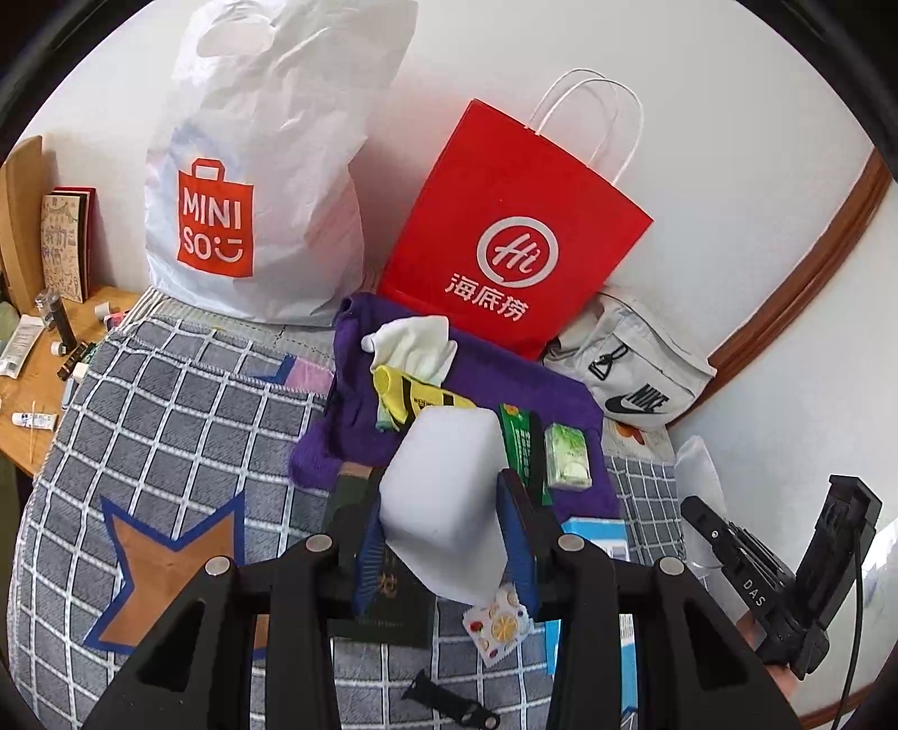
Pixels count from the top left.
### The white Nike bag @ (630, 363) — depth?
444 mm.

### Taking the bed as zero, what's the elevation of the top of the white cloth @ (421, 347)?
71 mm.

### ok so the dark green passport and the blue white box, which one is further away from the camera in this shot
The blue white box.

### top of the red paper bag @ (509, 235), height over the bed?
260 mm.

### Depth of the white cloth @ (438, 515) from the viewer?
96 mm.

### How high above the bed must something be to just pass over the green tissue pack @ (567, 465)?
34 mm.

